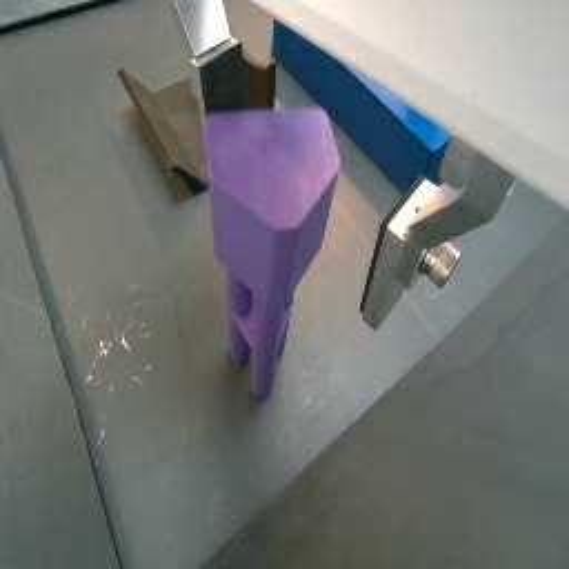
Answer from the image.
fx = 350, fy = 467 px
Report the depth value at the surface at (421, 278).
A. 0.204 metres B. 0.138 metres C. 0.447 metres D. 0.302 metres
D. 0.302 metres
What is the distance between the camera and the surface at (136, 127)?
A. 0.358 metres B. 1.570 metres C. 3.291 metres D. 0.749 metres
A. 0.358 metres
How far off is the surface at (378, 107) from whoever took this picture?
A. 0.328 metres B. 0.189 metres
A. 0.328 metres
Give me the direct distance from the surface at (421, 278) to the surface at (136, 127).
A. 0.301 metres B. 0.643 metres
A. 0.301 metres
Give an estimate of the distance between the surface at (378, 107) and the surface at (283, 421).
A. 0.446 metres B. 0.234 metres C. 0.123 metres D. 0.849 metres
B. 0.234 metres
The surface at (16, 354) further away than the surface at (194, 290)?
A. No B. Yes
A. No
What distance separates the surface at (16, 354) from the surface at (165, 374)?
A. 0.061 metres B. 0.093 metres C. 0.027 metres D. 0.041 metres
B. 0.093 metres
